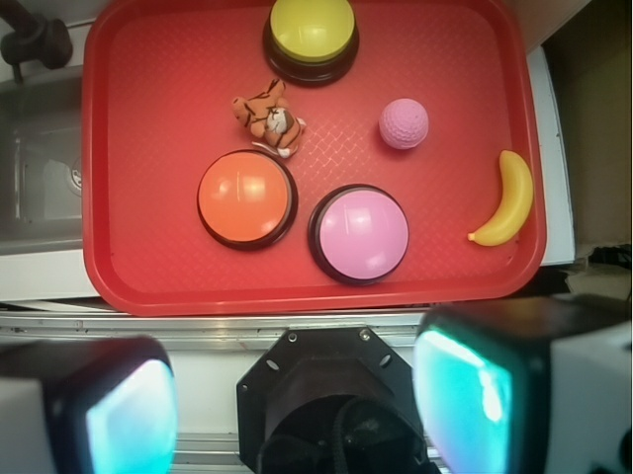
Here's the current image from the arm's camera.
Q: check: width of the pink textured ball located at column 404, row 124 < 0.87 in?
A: nope
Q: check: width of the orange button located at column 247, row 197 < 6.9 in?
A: yep
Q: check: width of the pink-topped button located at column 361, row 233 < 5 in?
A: yep
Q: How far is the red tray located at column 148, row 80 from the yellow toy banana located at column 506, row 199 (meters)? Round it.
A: 0.35
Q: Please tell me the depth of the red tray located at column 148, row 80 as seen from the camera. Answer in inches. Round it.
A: 12
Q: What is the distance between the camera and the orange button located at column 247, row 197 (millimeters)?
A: 261
